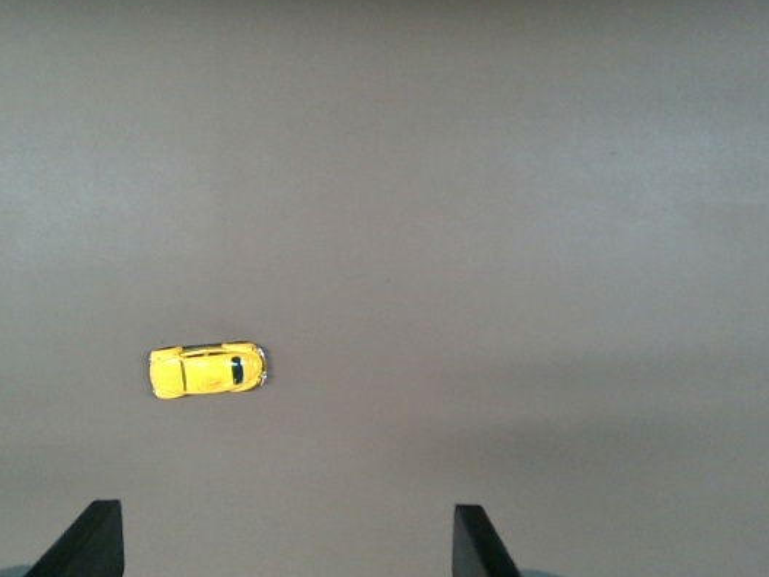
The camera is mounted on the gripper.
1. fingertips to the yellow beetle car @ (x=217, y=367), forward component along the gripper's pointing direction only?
34.7 cm
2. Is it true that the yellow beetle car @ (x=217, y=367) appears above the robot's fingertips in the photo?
yes
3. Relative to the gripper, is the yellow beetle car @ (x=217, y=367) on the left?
yes
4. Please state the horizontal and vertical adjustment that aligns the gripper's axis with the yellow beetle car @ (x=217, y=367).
left: 8.7 cm and down: 3.2 cm
